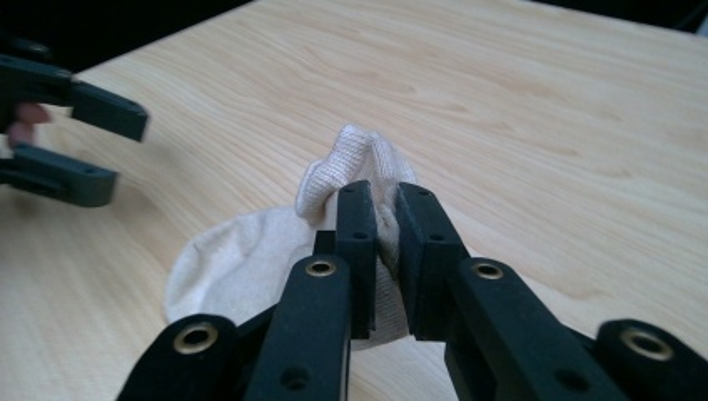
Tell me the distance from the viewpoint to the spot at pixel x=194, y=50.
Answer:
The spot at pixel x=194, y=50 sits about 39 cm away.
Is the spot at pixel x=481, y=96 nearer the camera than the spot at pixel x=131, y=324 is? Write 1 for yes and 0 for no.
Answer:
0
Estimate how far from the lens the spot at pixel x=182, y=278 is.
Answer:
I'd say 19 cm.
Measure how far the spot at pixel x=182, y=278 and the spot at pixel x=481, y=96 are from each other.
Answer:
Best guess: 26 cm.
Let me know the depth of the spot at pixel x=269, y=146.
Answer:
Maybe 27 cm.
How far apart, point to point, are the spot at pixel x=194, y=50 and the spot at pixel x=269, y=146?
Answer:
Roughly 20 cm in a straight line.
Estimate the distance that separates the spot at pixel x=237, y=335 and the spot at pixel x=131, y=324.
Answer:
It's about 16 cm.
